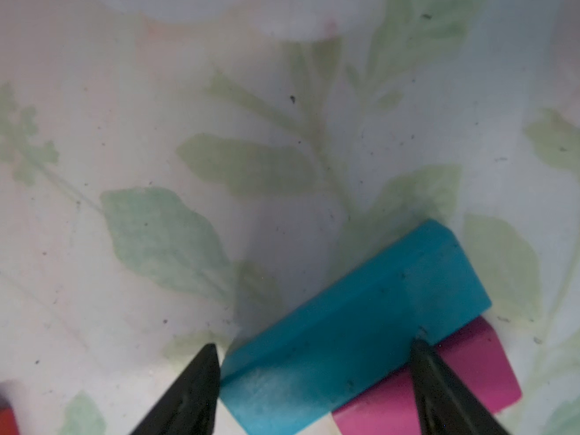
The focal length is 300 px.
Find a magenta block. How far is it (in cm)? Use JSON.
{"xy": [381, 414], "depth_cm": 9.8}
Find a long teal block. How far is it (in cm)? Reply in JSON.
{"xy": [325, 354], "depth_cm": 9.4}
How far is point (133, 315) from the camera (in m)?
0.107
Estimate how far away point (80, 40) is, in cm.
9.4
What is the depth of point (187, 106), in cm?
9.7
